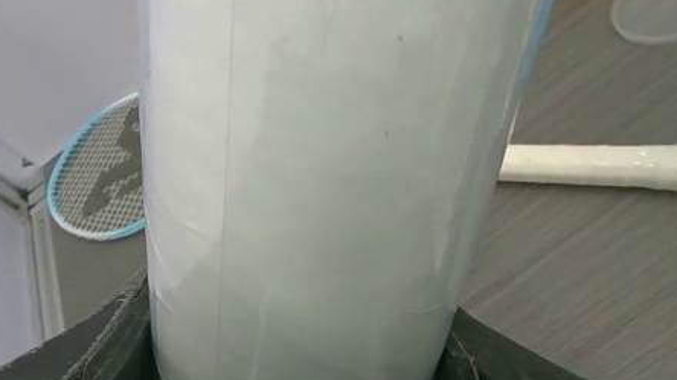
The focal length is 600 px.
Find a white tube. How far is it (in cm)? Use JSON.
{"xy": [650, 167], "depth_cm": 35.8}
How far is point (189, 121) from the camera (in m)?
0.075
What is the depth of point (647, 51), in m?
0.425
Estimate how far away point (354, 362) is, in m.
0.085
